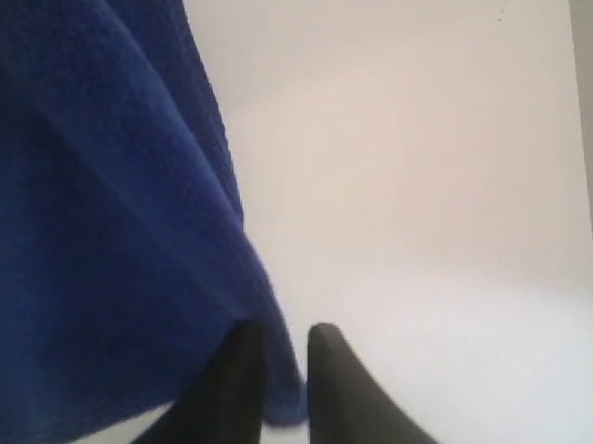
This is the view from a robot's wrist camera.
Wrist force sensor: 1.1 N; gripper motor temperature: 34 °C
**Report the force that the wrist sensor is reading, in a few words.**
1.1 N

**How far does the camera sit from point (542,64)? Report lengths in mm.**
~390 mm

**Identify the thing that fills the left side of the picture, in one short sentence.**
It is a piece of dark blue cloth.

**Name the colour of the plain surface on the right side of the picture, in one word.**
White

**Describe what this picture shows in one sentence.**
A dark gripper at the bottom edge is at the end of a piece of dark blue fabric that lies over a plain, pale surface.

